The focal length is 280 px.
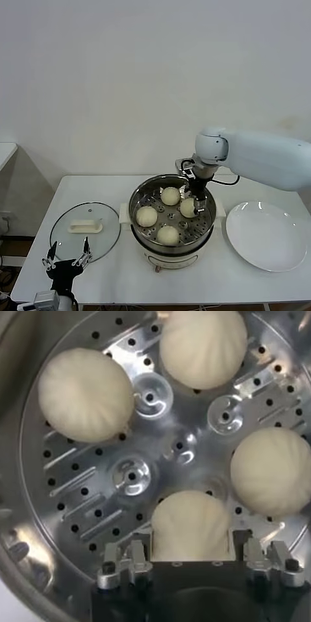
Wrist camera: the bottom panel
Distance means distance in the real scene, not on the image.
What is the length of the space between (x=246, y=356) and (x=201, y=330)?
0.07 metres

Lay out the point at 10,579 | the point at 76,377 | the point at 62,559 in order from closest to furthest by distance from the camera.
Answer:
the point at 10,579
the point at 76,377
the point at 62,559

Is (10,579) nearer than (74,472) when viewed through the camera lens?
Yes

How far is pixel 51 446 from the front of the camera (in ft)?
0.84

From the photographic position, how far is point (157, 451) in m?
0.25

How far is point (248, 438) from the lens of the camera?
0.763 feet

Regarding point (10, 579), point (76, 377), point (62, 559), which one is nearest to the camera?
point (10, 579)

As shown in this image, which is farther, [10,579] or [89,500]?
[89,500]

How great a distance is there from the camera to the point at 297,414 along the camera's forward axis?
246 millimetres

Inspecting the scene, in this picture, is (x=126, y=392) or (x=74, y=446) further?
(x=74, y=446)

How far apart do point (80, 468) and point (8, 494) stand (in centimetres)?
5.9

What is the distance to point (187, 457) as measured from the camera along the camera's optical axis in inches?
9.98

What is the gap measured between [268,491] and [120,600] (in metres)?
0.14

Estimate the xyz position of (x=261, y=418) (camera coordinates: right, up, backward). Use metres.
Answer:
(0.098, 0.045, -0.251)

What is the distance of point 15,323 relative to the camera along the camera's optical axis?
204 millimetres

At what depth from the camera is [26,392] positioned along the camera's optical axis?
0.25 metres

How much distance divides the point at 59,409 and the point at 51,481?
6.9cm

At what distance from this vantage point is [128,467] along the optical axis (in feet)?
0.83

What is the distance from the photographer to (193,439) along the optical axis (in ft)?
0.83

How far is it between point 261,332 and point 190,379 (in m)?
0.09

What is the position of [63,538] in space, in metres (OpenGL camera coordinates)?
(-0.080, -0.063, -0.252)

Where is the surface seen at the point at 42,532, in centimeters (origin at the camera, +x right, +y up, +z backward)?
(-9.6, -5.6, -24.9)

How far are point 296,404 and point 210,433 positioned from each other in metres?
0.08
